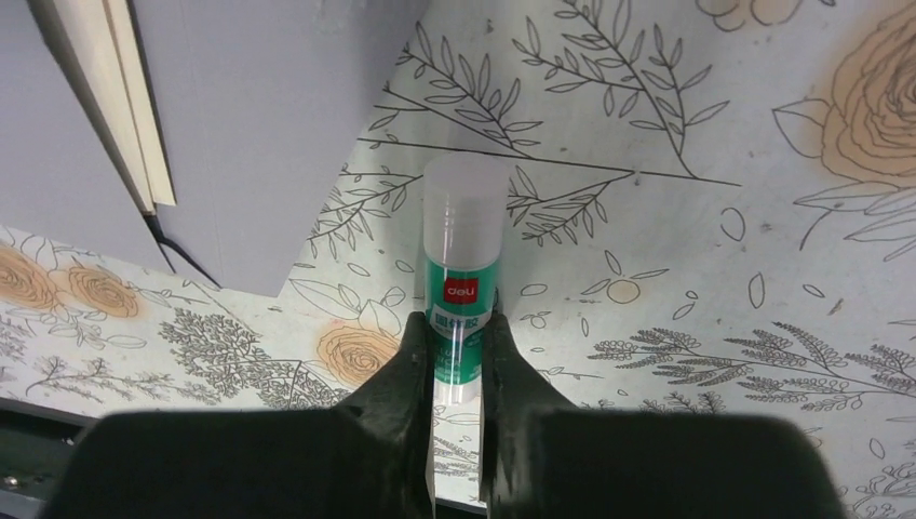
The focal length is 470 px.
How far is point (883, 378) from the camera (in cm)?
13.9
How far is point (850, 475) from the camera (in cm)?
17.3
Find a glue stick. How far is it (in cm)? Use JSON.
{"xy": [466, 177], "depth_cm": 10.8}
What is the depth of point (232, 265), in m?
0.146
